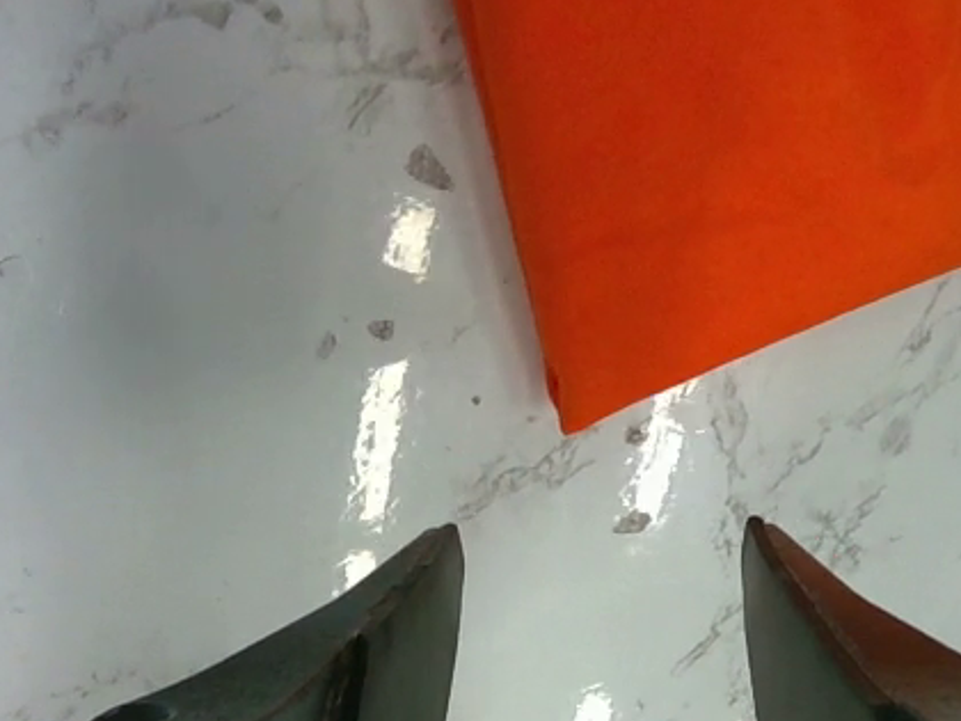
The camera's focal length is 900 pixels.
How far must the arm move sideways so the gripper is aligned with the orange cloth at x=774, y=104?
A) 36 millimeters to the right B) 36 millimeters to the left
A
